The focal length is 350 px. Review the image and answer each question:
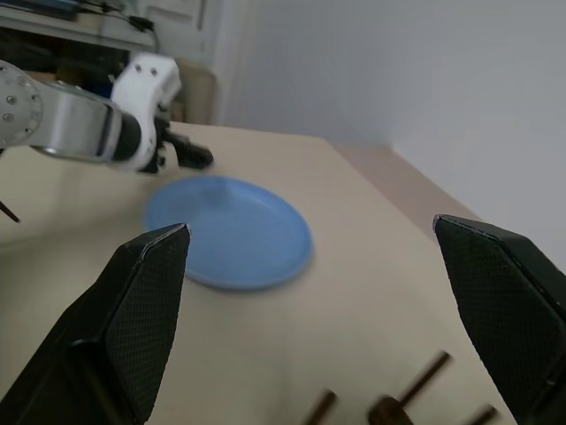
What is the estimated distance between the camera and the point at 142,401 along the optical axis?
2.69 inches

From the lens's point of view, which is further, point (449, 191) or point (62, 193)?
point (449, 191)

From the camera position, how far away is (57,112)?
262 mm

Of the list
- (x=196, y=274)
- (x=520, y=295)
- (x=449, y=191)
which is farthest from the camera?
(x=449, y=191)

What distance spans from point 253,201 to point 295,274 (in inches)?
5.33

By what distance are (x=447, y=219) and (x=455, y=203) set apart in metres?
0.689

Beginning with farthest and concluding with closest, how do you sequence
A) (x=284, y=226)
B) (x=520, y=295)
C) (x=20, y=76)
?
(x=284, y=226), (x=20, y=76), (x=520, y=295)

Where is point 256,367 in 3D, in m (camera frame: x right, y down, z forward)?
(-0.018, 0.128, 0.287)

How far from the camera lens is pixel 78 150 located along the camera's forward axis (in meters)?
0.285

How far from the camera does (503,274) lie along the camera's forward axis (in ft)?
0.235

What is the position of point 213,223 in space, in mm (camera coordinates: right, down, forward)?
(-79, 14, 429)

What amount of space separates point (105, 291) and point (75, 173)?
43.4 centimetres

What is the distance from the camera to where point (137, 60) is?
357 mm

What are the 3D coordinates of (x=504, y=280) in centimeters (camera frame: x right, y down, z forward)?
(4.7, 1.4, 7.1)

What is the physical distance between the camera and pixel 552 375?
6.0cm

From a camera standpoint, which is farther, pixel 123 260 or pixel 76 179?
pixel 76 179

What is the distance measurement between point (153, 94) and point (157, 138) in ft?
0.148

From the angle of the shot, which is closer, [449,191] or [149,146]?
[149,146]

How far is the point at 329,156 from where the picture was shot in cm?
73.6

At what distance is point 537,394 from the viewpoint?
64 millimetres

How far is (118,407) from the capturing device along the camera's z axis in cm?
6.2

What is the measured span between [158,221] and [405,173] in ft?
1.845
